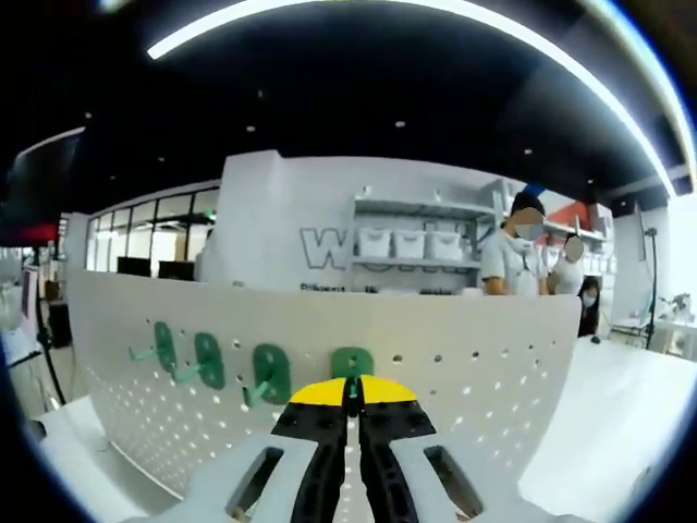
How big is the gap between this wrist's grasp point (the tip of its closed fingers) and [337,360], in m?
0.021

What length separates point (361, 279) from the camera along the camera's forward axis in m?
2.633

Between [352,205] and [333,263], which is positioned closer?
[352,205]

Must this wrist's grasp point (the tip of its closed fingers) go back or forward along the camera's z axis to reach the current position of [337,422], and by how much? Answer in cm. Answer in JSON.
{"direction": "back", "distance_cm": 6.1}

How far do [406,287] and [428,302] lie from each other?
100.80 inches

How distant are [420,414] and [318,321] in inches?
3.15

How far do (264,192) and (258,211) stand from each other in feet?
0.800

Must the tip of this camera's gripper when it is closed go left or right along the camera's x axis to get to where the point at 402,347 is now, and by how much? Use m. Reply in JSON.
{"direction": "right", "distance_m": 0.018}

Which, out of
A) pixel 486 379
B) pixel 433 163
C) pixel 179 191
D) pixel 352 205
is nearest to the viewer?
pixel 486 379

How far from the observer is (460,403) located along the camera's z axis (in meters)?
0.127

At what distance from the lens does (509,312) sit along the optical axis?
0.128 meters

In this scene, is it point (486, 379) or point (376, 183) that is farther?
point (376, 183)

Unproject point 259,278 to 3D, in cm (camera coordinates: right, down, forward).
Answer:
(-105.6, 9.3, 247.2)

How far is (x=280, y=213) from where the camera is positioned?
2.684 meters

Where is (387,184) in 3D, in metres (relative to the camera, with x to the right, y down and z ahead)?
(0.414, -1.035, 2.642)

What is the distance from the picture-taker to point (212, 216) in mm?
3127

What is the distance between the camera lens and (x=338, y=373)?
12.7 cm

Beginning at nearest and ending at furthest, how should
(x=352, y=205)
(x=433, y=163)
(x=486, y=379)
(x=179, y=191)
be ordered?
(x=486, y=379)
(x=352, y=205)
(x=433, y=163)
(x=179, y=191)

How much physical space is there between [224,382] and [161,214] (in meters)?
4.716

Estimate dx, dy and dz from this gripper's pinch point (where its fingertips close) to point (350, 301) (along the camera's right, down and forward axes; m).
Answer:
(-0.013, -0.038, 0.004)

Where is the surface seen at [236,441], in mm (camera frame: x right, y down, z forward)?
(-97, 143, 134)

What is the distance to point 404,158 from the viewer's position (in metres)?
2.656

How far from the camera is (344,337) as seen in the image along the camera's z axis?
0.429 feet

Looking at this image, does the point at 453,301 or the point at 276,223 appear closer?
the point at 453,301

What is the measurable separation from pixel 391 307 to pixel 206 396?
0.158m

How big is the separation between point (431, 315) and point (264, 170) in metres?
2.860

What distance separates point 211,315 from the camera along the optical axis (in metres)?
0.135
